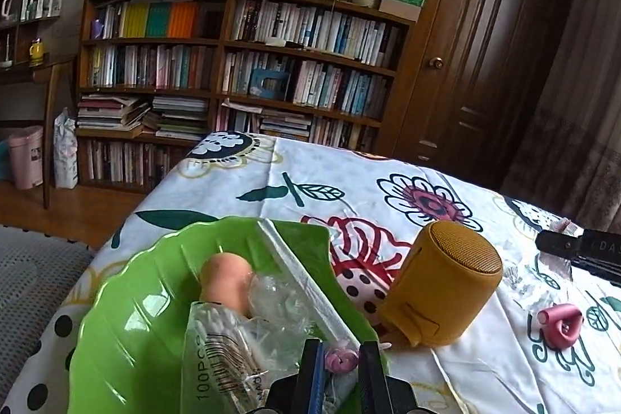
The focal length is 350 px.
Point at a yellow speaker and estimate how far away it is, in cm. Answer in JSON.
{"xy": [442, 291], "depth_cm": 22.6}
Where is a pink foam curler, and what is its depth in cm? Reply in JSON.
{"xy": [560, 325], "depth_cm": 30.7}
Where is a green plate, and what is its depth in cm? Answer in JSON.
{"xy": [123, 339], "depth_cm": 17.5}
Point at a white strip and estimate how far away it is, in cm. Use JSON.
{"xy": [297, 283], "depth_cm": 21.7}
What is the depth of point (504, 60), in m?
1.524
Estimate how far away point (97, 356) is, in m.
0.150
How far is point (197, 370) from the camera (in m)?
0.153
